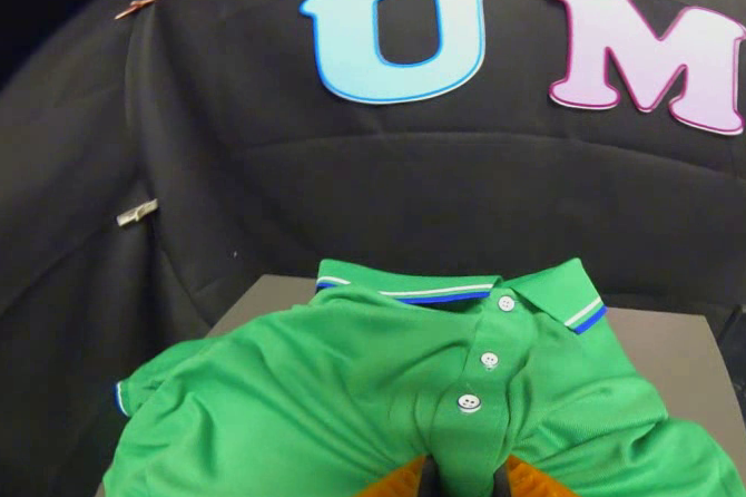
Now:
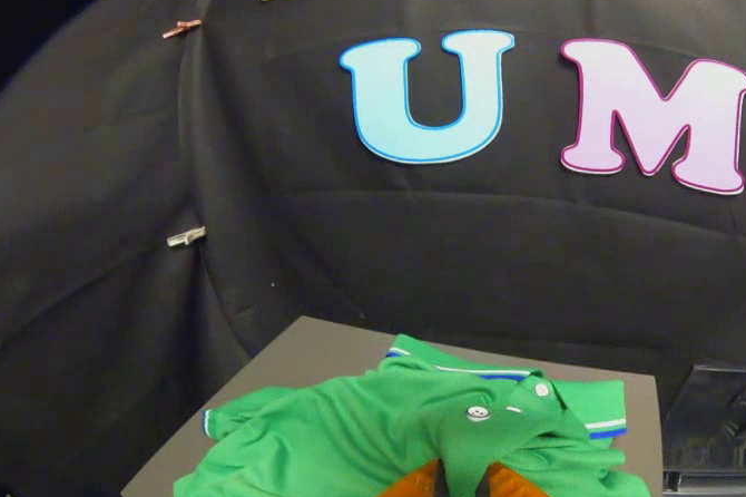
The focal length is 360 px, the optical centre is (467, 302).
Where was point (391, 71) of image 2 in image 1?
[358, 13]
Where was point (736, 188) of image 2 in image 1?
[735, 129]
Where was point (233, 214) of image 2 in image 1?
[186, 182]
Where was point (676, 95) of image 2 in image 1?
[671, 36]
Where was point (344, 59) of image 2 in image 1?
[306, 6]
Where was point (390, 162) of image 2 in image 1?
[358, 104]
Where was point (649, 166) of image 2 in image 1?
[646, 103]
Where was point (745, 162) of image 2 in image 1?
[743, 104]
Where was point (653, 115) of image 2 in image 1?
[648, 53]
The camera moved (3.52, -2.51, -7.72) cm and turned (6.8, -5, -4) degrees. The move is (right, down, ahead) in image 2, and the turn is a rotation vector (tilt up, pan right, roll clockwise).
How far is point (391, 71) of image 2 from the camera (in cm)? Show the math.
Match in image 1: (358, 13)
Lens distortion: too large to triangulate
Estimated depth ≈ 52.8 cm
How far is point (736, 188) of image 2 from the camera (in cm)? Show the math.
Match in image 1: (735, 129)
Lens distortion: too large to triangulate
Estimated depth ≈ 52.8 cm
